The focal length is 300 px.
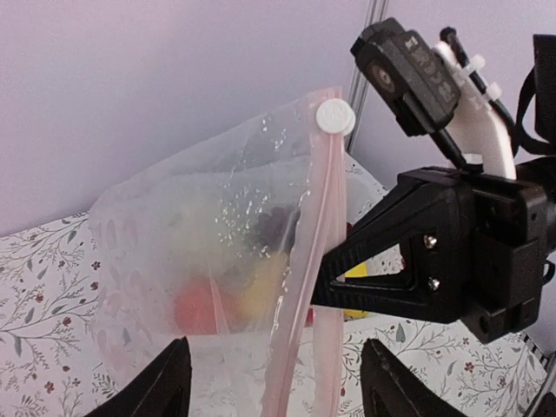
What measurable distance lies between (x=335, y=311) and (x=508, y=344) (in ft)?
1.59

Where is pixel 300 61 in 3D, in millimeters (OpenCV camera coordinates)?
(51, -295, 560)

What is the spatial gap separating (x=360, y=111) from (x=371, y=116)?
0.121ft

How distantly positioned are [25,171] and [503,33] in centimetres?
86.4

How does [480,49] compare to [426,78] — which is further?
[480,49]

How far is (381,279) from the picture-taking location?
0.477 ft

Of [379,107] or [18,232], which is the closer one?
[18,232]

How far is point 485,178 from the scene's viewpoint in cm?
10.9

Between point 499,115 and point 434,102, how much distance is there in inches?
1.39

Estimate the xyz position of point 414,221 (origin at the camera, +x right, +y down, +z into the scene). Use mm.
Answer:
(58, 7, 114)

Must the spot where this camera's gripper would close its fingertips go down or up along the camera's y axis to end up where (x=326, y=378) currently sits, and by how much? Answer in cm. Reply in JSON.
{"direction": "down", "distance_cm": 4.1}

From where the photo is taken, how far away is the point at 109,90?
40.8cm

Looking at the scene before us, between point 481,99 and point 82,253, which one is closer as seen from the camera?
point 481,99

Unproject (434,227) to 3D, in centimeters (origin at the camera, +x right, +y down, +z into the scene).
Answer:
(6.6, 0.9, 11.1)

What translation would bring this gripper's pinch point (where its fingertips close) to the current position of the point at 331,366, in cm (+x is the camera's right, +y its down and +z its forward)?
(2.9, 3.2, 4.4)

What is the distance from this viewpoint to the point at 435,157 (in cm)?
54.6

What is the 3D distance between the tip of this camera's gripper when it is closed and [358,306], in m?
0.05

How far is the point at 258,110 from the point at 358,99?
0.27 meters

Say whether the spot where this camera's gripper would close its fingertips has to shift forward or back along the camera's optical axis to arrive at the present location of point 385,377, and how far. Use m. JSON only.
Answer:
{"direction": "back", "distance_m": 0.021}

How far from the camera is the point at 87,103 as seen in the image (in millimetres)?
399

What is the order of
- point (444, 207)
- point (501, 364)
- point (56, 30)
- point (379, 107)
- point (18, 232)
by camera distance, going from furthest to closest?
point (379, 107) → point (18, 232) → point (501, 364) → point (56, 30) → point (444, 207)

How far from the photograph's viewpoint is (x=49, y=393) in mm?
260

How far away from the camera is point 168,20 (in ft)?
1.27

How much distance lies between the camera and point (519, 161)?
388 millimetres

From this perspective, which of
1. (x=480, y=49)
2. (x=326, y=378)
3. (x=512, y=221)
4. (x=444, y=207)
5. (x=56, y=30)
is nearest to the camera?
(x=512, y=221)

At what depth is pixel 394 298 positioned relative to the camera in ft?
0.41

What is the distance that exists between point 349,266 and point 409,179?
0.06 m
